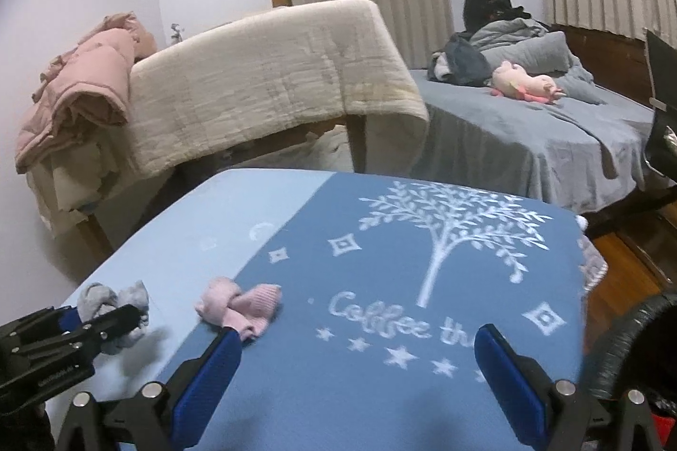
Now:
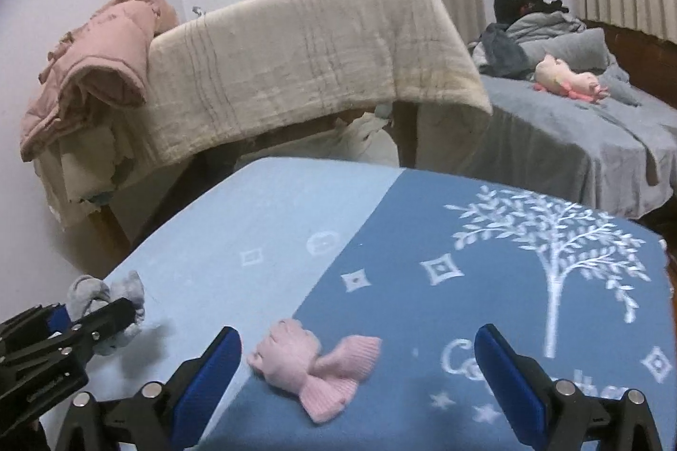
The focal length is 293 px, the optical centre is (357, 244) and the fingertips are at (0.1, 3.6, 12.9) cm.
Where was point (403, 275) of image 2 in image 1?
[313, 250]
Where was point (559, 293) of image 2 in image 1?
[443, 259]
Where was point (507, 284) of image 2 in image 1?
[396, 254]
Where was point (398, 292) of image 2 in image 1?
[307, 261]
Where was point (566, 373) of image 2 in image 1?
[436, 320]
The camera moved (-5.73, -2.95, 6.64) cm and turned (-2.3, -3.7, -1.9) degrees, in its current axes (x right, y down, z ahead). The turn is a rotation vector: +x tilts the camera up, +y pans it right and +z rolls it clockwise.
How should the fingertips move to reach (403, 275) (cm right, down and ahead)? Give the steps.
Match in image 1: (313, 250)
Lens distortion: small
Corrected for the turn = (313, 250) rotated by (2.3, 3.7, 1.9) degrees = (332, 237)
Shift in x = 332 - 403 = -71 px
Pixels from centre = 332 - 357 = -25 px
Depth = (focal length · move right - pixels from centre · move ahead) / shift = (293 · (-5.73) - (-25) · 6.64) / (-71) = (-1678.89 - (-166)) / (-71) = -1512.89 / (-71) = 21.3 cm
Right of the camera = (x - centre x) · depth / focal length = (403 - 357) · 21.3 / 293 = 3.3 cm
Down from the camera = (y - centre y) · depth / focal length = (275 - 244) · 21.3 / 293 = 2.3 cm
Offset = (right, down, depth) - fingertips = (3.3, 2.3, 21.3) - (0.1, 3.6, 12.9) = (3.2, -1.3, 8.4) cm
Is that point where the fingertips would close? no
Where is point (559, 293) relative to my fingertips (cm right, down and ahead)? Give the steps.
Match in image 1: (443, 259)
Lens distortion: too large to triangulate
Estimated depth ≈ 17.1 cm
Right of the camera ≈ 14.5 cm
Down from the camera ≈ 3.5 cm
Offset = (right, down, depth) - fingertips = (14.5, 3.5, 17.1) - (0.1, 3.6, 12.9) = (14.4, -0.1, 4.2) cm
Is that point where the fingertips would close? no
